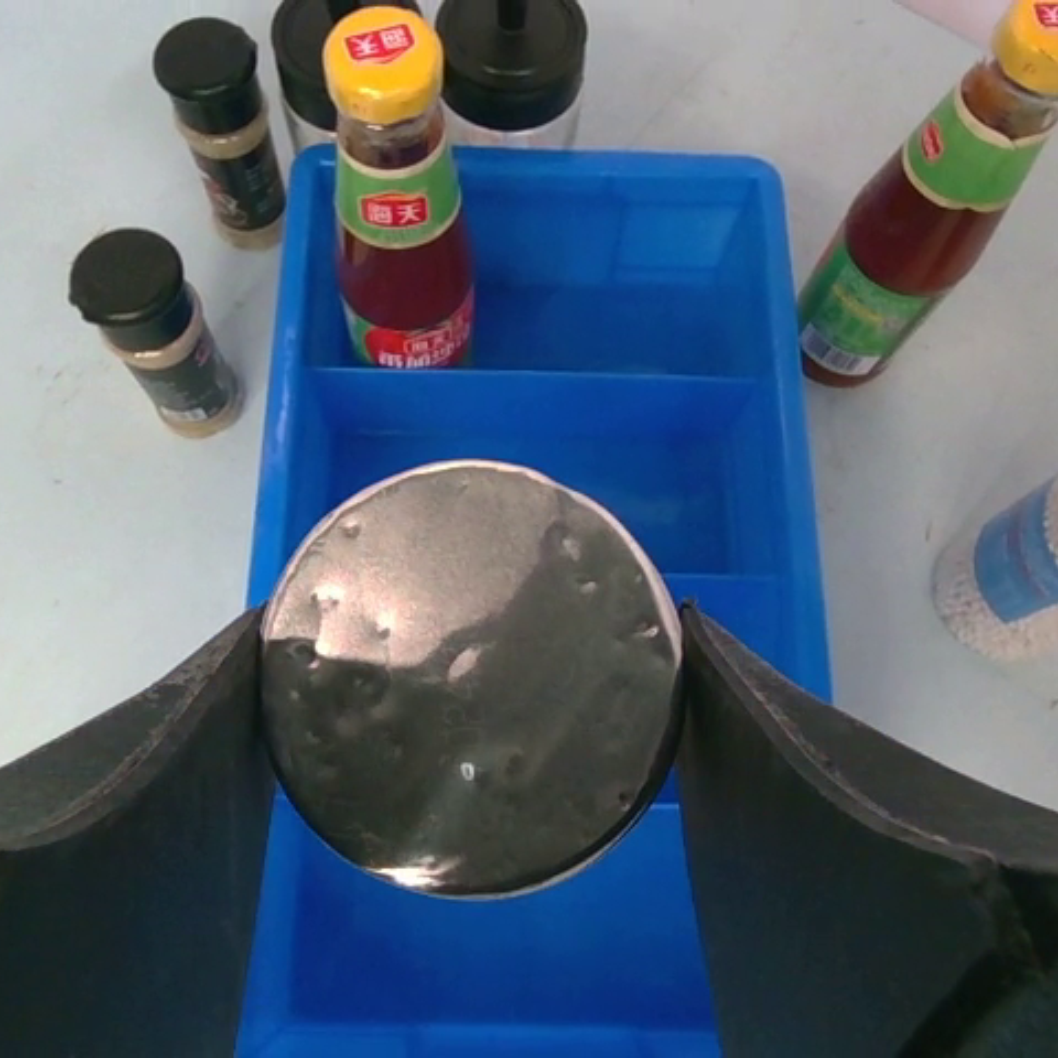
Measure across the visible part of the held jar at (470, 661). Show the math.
Real size ~ 5.6 cm
Edge pixels: (470, 461), (470, 893)
Apparent size = 893 - 461 = 432 px
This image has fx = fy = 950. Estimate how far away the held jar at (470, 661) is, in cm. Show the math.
Distance from the camera = focal length * real size / apparent size = 950 * 5.6 / 432 = 12.3 cm
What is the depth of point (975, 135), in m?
0.31
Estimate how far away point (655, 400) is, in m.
0.39
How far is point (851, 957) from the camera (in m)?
0.08
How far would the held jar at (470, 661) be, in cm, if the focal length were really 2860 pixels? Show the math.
Distance from the camera = focal length * real size / apparent size = 2860 * 5.6 / 432 = 37.1 cm
